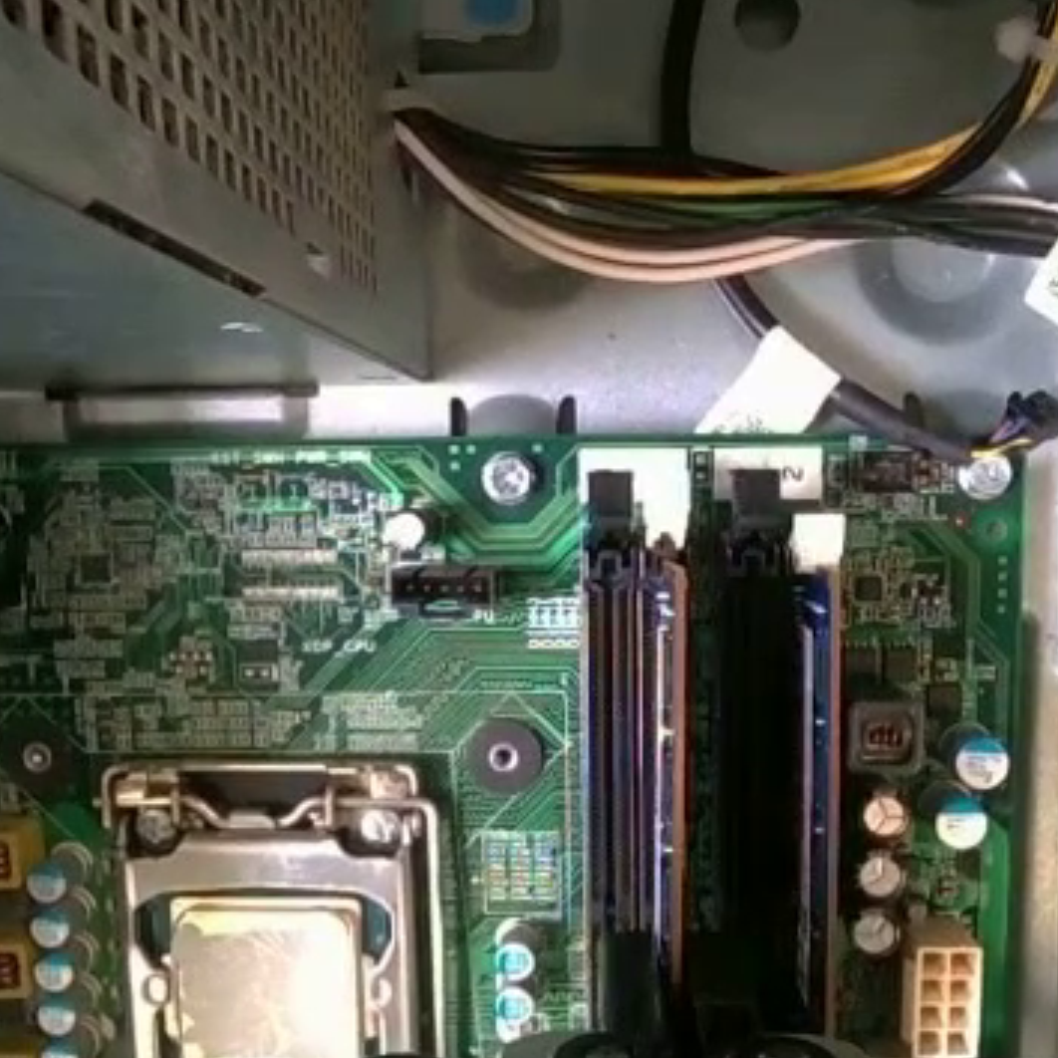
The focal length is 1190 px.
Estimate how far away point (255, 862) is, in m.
0.185
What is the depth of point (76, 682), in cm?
18.5
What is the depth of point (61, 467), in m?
0.182
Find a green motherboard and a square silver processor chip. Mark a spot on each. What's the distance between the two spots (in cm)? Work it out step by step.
Green motherboard: at (88, 796), depth ≈ 18.9 cm
Square silver processor chip: at (267, 972), depth ≈ 18.6 cm
Difference in the image plane ≈ 4.0 cm
Depth difference = 18.9 - 18.6 = 0.3 cm
Distance = √(difference in the image plane² + depth difference²) = √(4.0² + 0.3²) = 4.0 cm
